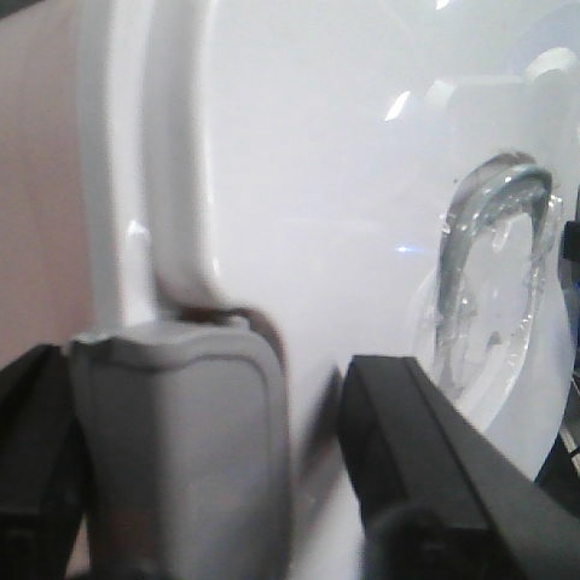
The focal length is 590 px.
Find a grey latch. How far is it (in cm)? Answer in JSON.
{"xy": [184, 448], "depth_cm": 8.5}
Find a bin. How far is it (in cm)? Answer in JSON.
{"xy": [329, 180], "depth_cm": 11.0}
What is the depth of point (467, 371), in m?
0.183
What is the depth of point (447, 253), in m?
0.161
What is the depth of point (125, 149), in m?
0.087
